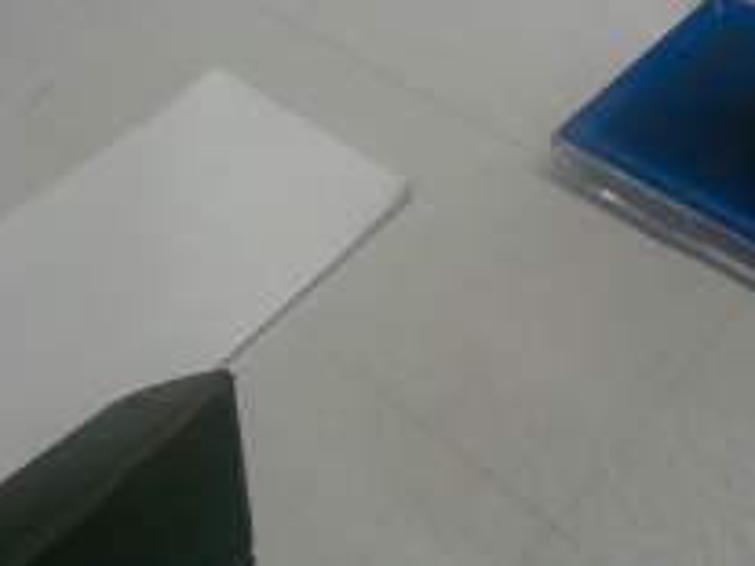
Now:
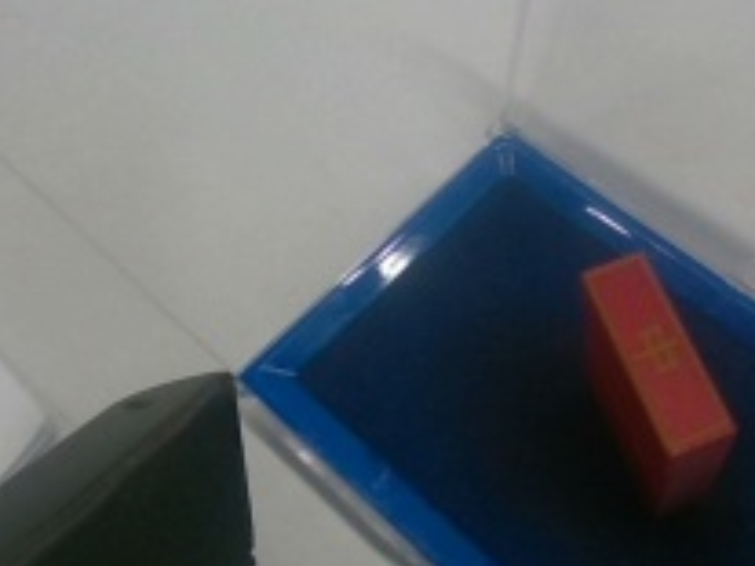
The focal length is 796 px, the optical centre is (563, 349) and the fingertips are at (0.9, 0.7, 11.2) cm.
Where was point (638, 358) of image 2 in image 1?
out of view
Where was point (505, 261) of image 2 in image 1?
[729, 61]
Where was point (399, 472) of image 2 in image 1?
[680, 172]
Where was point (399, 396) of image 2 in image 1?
[672, 133]
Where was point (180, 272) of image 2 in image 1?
[481, 100]
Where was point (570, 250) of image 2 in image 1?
out of view
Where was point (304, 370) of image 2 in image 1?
[602, 123]
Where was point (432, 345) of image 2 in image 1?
[689, 106]
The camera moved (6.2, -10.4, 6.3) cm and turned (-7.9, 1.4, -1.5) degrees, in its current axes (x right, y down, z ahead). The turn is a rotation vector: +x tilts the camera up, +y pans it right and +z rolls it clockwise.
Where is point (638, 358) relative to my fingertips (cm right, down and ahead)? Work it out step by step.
In image 1: out of view, so can't triangulate
Estimated depth: about 11.5 cm
Right of the camera = (x - centre x) * depth / focal length = (638 - 563) * 11.5 / 796 = 1.1 cm
Down from the camera = (y - centre y) * depth / focal length = (358 - 349) * 11.5 / 796 = 0.1 cm
From the fingertips = (right, down, depth) - fingertips = (1.1, 0.1, 11.5) - (0.9, 0.7, 11.2) = (0.2, -0.6, 0.3) cm
Would the fingertips close on that exact spot? yes
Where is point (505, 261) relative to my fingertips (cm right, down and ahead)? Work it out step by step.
In image 1: (729, 61)
Lens distortion: small
Corrected for the turn = (729, 61) rotated by (7.9, -1.4, 1.5) degrees = (728, -64)
Shift in y = -64 - 261 = -325 px
Pixels from centre = -64 - 349 = -413 px
Depth = (focal length * move down - pixels from centre * move ahead) / shift = (796 * (-10.4) - (-413) * 6.3) / (-325) = (-8278.4 - (-2601.9)) / (-325) = -5676.5 / (-325) = 17.5 cm
Right of the camera = (x - centre x) * depth / focal length = (505 - 563) * 17.5 / 796 = -1.3 cm
Down from the camera = (y - centre y) * depth / focal length = (261 - 349) * 17.5 / 796 = -1.9 cm
From the fingertips = (right, down, depth) - fingertips = (-1.3, -1.9, 17.5) - (0.9, 0.7, 11.2) = (-2.2, -2.6, 6.3) cm
Would the fingertips close on that exact spot? no
